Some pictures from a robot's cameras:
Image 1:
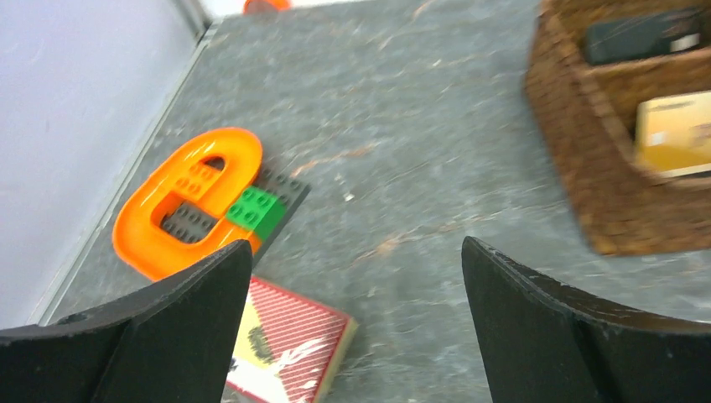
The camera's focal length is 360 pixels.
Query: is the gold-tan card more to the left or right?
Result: right
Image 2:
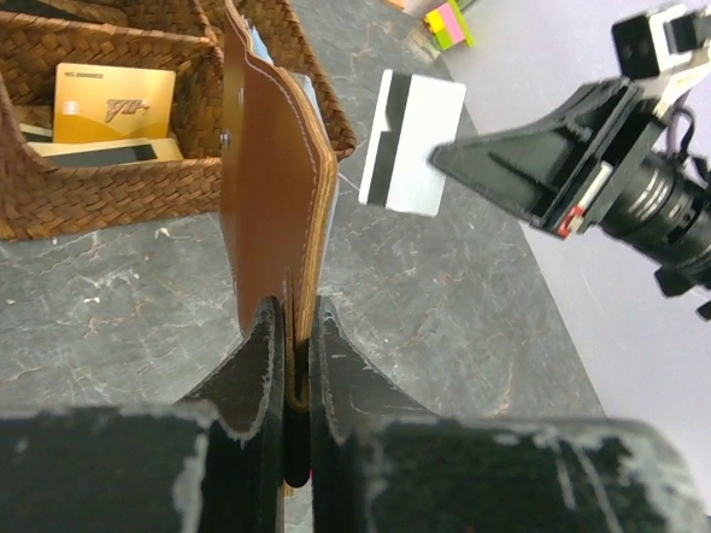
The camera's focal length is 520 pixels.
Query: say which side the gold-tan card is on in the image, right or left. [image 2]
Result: left
